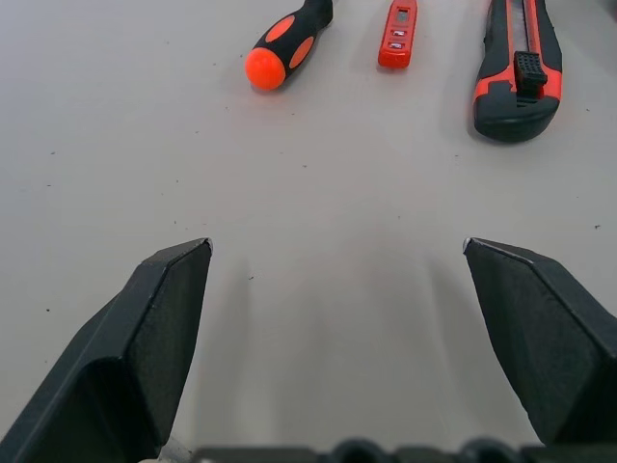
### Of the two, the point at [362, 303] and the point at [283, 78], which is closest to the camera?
The point at [362, 303].

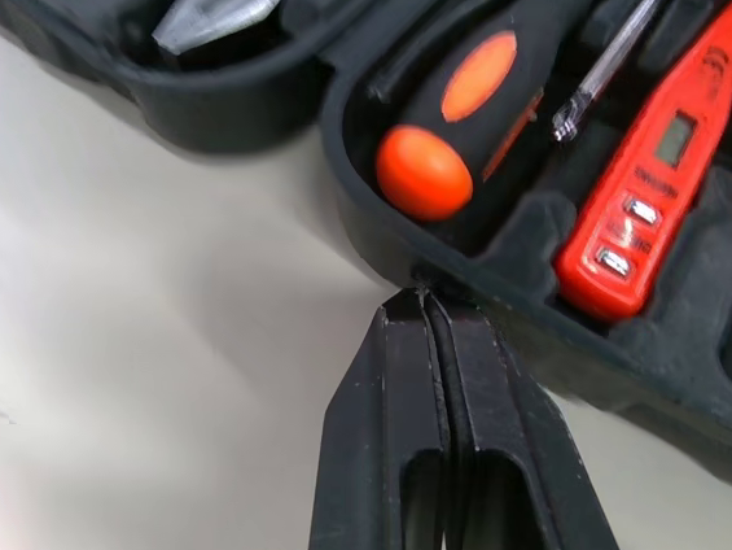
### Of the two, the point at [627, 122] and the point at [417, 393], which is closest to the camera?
The point at [417, 393].

